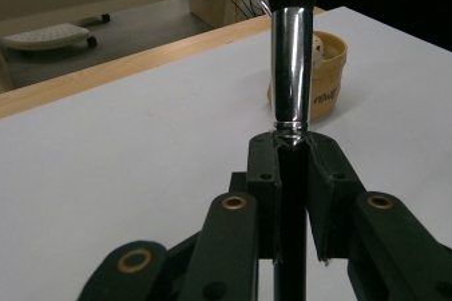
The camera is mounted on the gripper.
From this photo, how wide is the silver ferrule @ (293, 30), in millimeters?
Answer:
approximately 11 millimeters
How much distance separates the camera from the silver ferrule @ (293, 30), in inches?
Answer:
approximately 3.2 inches
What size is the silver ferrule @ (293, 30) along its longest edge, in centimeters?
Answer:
approximately 3.5 centimeters
